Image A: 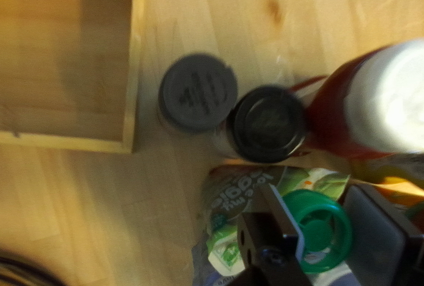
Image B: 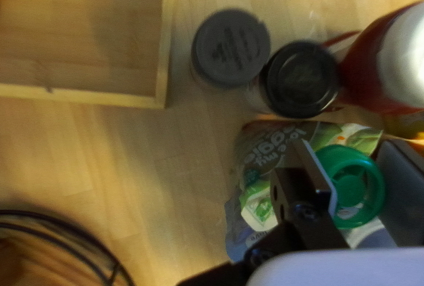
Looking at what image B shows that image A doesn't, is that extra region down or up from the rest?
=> down
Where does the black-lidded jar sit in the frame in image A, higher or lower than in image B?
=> lower
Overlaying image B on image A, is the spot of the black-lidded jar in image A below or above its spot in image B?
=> below
